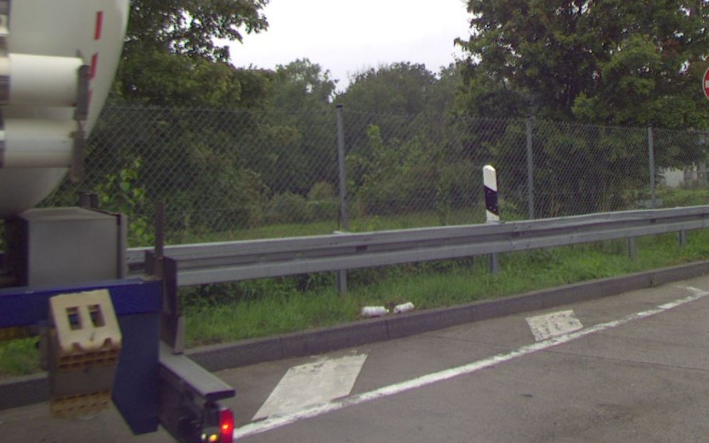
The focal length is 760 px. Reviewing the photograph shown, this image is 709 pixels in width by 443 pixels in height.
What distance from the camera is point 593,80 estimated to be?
19008 millimetres

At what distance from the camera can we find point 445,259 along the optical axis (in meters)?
8.35

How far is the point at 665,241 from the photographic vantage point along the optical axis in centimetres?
1076

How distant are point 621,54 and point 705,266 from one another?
7904 millimetres

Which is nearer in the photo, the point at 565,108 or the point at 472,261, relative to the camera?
the point at 472,261

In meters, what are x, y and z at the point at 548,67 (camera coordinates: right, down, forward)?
(4.65, -3.52, 17.70)

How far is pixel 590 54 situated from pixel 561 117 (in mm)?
1604

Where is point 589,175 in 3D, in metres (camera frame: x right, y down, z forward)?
(6.70, -1.24, 21.22)

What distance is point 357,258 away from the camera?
21.8 ft

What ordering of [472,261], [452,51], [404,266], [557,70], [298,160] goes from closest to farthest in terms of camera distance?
[404,266], [472,261], [557,70], [452,51], [298,160]

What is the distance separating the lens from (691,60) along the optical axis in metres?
20.0

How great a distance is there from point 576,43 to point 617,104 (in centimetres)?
186

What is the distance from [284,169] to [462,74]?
57.1 metres

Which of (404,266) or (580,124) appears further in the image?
(580,124)

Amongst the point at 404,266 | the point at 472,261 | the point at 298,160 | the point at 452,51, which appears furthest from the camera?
the point at 298,160

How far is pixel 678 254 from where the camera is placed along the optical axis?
10070mm

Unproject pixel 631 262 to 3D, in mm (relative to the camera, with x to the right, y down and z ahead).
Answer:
(3365, 481, 9115)

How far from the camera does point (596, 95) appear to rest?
16979 mm

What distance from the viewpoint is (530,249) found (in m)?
9.35

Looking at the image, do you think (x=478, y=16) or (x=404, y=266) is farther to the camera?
(x=478, y=16)

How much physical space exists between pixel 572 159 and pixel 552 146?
2.26 metres

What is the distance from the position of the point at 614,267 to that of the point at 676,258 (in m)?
1.31

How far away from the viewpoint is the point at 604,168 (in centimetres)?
1740
